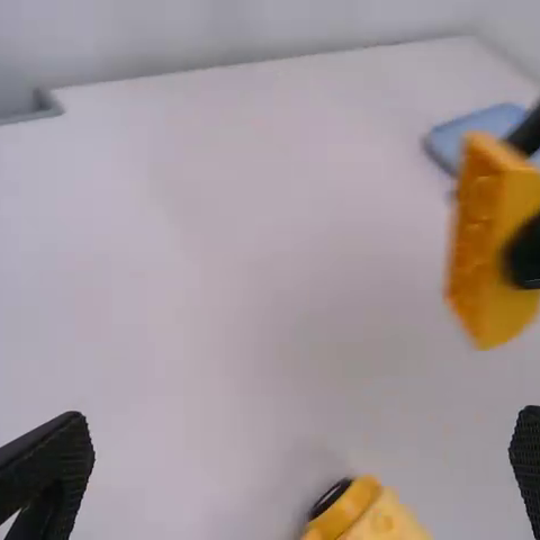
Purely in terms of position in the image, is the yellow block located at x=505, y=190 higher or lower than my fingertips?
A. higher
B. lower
A.
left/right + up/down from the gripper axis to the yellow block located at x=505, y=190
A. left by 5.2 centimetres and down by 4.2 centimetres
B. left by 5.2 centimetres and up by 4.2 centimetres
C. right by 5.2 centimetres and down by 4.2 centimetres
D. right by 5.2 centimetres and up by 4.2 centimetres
D.
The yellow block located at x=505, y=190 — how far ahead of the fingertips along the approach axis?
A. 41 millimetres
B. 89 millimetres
A.
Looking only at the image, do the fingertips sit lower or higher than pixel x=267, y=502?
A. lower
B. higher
B.
